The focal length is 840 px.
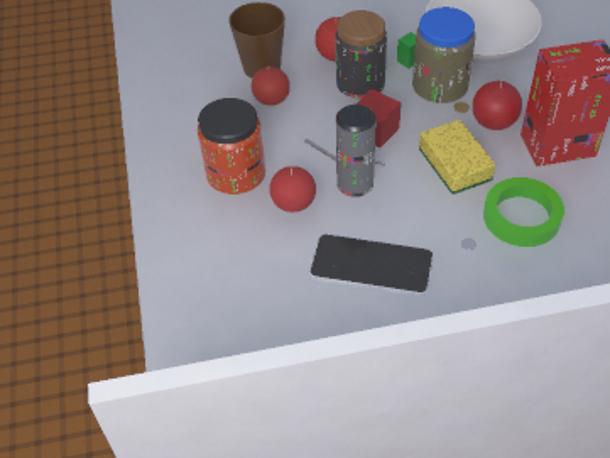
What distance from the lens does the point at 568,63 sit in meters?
1.128

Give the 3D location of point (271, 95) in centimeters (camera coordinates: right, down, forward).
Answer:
(-5.1, -20.3, 130.0)

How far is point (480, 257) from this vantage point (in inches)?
44.29

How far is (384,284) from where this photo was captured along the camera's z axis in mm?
1093

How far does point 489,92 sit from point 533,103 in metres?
0.071

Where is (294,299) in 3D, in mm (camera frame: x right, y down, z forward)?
(-13, 93, 1093)

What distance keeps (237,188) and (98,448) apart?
31.75 inches

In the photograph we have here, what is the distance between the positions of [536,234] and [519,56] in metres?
0.404

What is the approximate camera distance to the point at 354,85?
1.313 metres

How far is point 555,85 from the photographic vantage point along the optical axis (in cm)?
111.7

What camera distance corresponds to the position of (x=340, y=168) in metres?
1.170

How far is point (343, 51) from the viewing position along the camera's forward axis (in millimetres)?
1276

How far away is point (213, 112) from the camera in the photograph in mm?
1162

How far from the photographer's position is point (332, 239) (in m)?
1.146

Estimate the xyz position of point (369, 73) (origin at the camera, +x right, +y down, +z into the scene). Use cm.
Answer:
(9.9, -23.7, 129.5)
